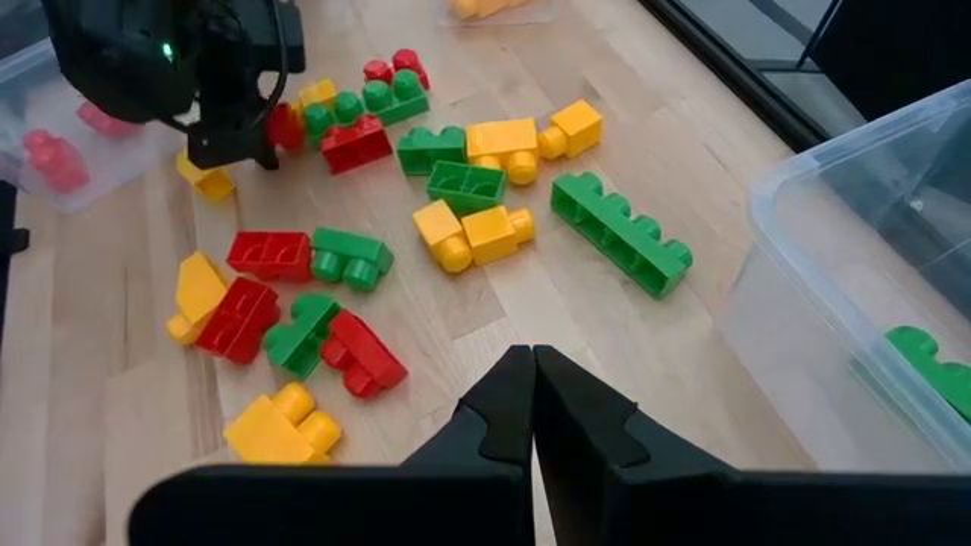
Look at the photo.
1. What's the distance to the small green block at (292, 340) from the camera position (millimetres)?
370
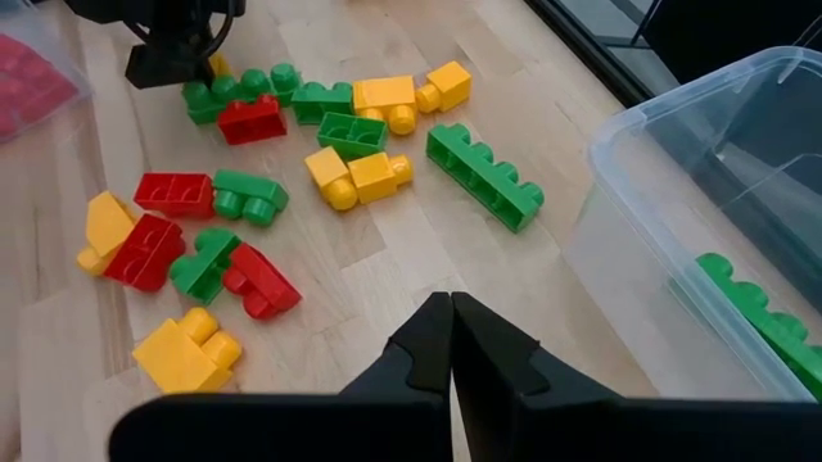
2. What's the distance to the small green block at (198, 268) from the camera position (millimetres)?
350
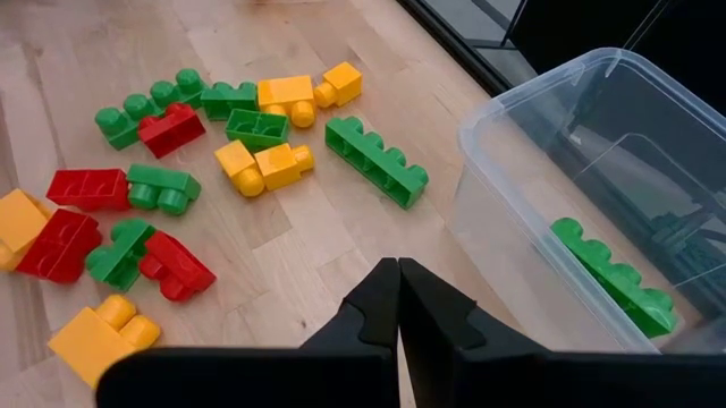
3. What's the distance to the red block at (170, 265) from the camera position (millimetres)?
328
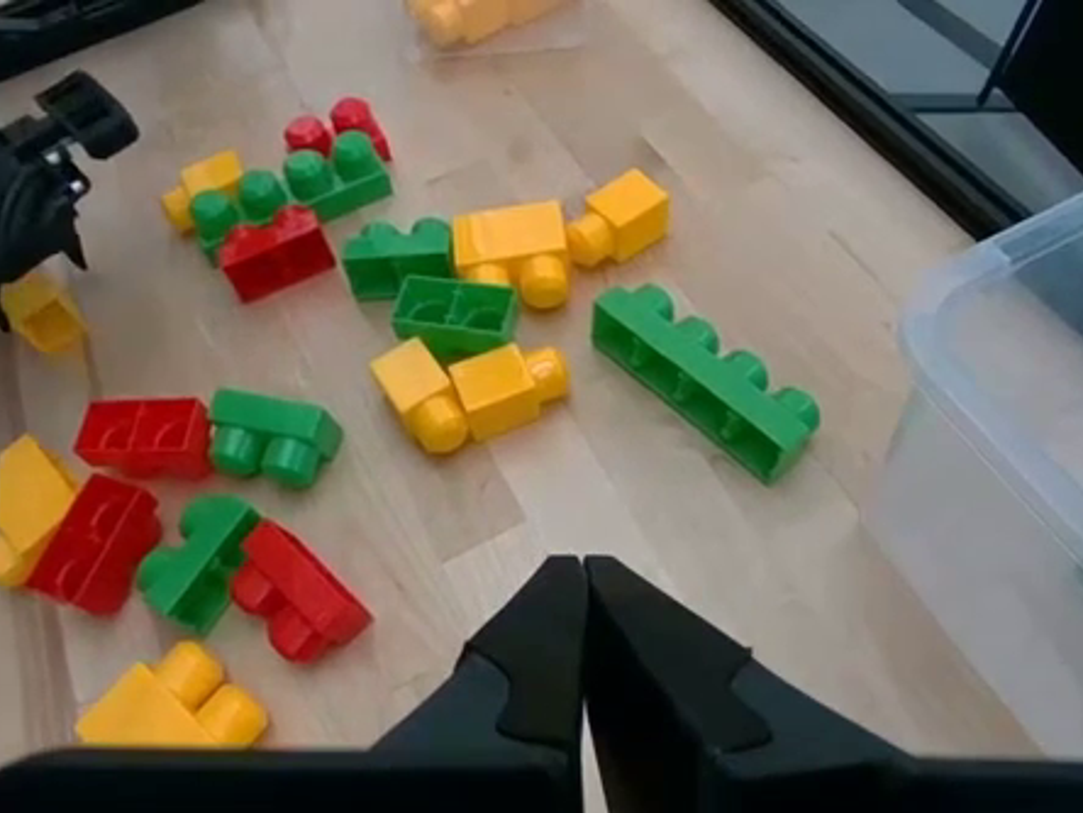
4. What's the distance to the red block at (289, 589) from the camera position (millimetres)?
359
